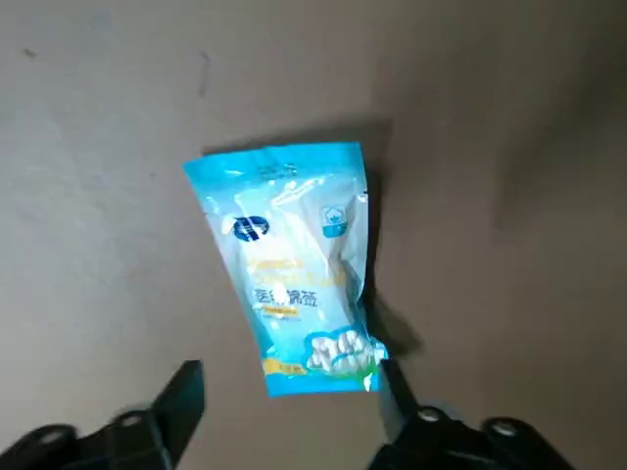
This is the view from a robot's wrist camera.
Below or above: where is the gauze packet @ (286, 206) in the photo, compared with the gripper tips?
Above
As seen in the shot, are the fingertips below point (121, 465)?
No
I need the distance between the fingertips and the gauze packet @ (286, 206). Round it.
About 4 inches
